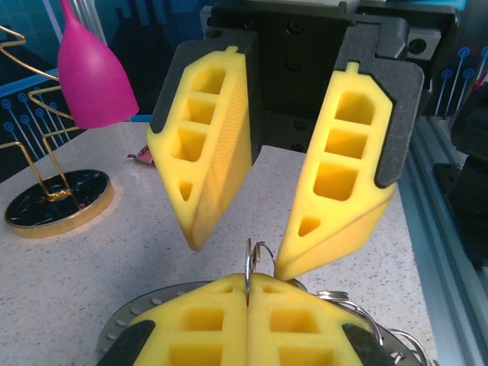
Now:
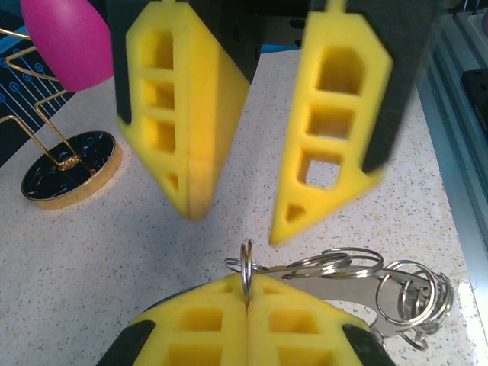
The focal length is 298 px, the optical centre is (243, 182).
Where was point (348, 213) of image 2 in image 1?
[324, 276]
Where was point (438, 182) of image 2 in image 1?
[410, 257]
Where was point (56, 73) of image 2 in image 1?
[73, 110]
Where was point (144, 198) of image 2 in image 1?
[127, 239]
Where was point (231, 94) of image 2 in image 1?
moved
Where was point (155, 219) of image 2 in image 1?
[134, 260]
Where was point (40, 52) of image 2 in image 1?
[64, 91]
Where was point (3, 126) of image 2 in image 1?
[3, 153]
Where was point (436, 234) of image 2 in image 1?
[406, 306]
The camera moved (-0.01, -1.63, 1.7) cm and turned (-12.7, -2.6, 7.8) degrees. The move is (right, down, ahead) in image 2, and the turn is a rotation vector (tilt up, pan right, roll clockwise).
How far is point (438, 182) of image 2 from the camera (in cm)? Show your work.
Match in image 1: (410, 257)
Lens distortion: small
Without the rotation = (410, 257) rotated by (12.7, 2.6, -7.8) degrees = (429, 167)
Parallax in y = 167 - 182 = -15 px
Pixels from centre = 167 - 182 = -15 px
Depth = (focal length × move down - pixels from centre × move ahead) / parallax = (298 × (-1.63) - (-15) × 1.7) / (-15) = (-485.74 - (-25.5)) / (-15) = -460.24 / (-15) = 30.7 cm
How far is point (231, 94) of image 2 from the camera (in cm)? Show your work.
Match in image 1: it moved, so can't triangulate
Depth ≈ 10.9 cm
